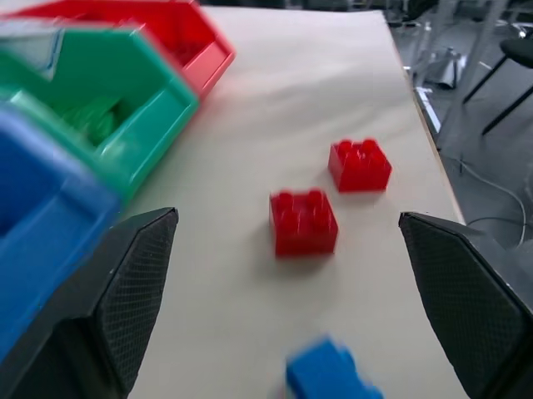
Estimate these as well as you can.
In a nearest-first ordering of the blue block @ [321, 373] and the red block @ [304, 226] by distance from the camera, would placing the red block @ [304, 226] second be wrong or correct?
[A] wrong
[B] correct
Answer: B
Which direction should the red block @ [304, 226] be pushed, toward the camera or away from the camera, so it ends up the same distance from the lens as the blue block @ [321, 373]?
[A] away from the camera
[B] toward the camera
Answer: B
